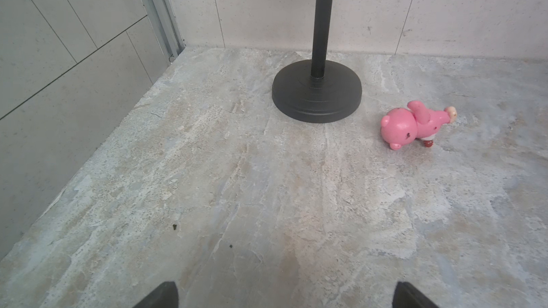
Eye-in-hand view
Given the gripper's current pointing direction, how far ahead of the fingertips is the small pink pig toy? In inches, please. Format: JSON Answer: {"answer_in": 5.4}
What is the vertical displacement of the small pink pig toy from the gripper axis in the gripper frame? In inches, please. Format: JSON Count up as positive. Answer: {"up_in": 0.8}
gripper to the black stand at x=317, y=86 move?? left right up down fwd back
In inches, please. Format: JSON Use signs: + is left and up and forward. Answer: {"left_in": -1.4, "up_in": 1.5, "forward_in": 8.6}
